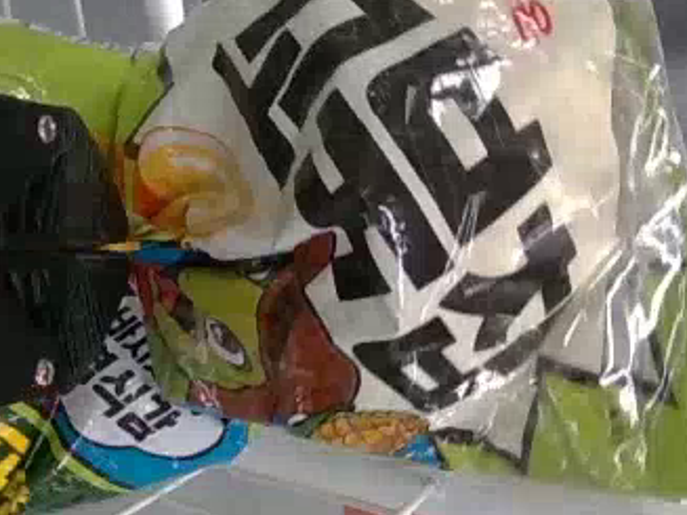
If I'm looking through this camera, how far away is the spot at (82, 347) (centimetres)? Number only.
15.2
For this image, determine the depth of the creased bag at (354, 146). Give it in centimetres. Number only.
14.1
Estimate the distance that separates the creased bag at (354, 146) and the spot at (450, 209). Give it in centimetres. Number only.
2.0
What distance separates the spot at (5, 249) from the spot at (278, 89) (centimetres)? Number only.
5.3
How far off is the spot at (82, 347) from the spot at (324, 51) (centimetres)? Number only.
6.8
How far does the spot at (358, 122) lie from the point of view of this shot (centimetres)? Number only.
14.1
